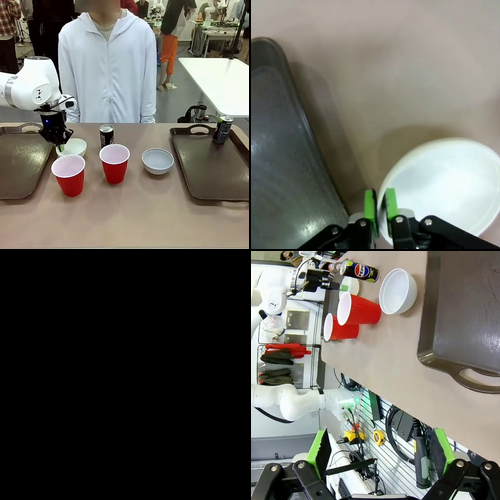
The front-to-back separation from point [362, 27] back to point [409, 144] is 2.6 cm.
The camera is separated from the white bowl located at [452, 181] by 14.6 cm.
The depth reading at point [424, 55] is 14.7 cm.
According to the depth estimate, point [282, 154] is 16.1 cm from the camera.
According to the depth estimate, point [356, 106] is 15.5 cm from the camera.
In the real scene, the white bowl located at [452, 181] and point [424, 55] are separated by 10.9 cm, point to point.
